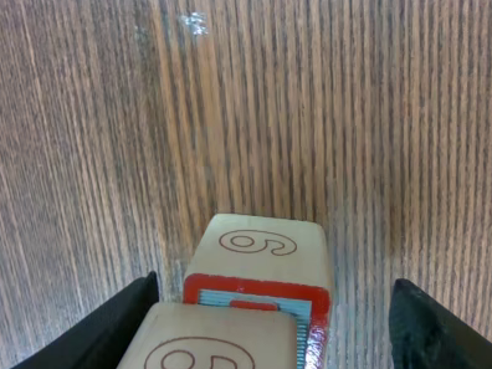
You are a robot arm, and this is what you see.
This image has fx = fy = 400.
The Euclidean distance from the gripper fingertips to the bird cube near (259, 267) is 17 mm.
